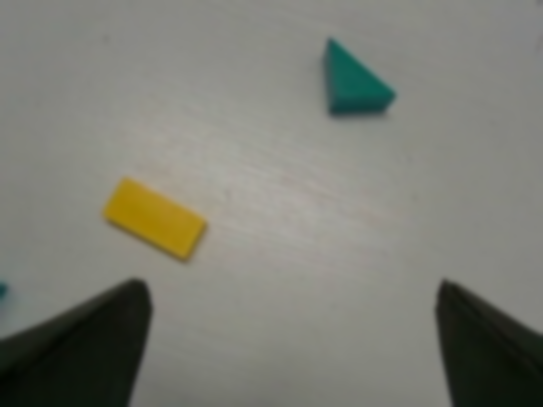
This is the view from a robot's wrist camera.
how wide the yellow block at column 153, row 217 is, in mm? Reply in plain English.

That'd be about 25 millimeters.

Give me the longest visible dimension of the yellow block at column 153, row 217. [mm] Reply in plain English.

Roughly 51 millimeters at its longest.

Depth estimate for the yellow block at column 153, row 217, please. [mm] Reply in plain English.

Depth: 286 millimeters.

